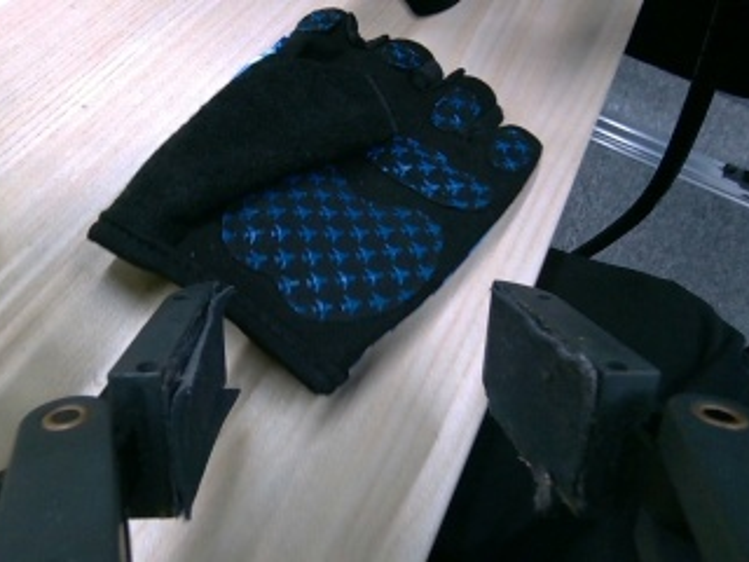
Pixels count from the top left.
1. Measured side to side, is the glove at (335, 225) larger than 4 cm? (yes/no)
yes
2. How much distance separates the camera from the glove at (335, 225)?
12.8 cm
